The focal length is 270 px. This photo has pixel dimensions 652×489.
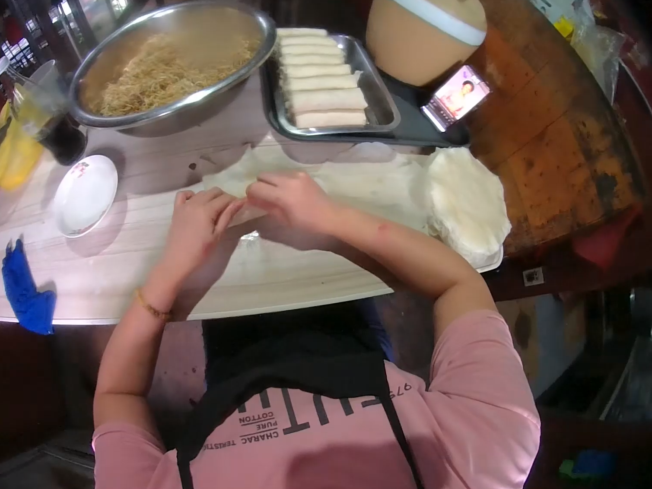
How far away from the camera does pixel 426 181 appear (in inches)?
17.15

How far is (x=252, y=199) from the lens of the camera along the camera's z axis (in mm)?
334

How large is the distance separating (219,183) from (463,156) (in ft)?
1.521

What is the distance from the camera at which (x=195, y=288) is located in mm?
325

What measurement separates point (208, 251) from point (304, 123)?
23.3cm

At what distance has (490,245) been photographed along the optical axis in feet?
1.382

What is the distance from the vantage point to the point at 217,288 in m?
0.348

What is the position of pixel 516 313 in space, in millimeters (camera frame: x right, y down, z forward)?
(1301, 446, 1403)

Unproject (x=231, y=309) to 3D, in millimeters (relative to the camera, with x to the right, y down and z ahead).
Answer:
(-133, 93, 352)

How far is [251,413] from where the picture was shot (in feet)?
0.670

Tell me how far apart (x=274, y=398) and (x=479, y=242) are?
0.408 metres

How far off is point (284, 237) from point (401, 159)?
0.892 feet

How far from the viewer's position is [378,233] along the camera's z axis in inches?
13.87

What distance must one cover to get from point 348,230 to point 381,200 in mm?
121

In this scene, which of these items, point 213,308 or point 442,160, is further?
point 442,160

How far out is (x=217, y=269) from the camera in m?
0.348

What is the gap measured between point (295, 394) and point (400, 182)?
38.4 centimetres

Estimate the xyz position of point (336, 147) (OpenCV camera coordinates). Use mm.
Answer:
(21, -170, 446)

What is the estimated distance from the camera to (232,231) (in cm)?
34.7
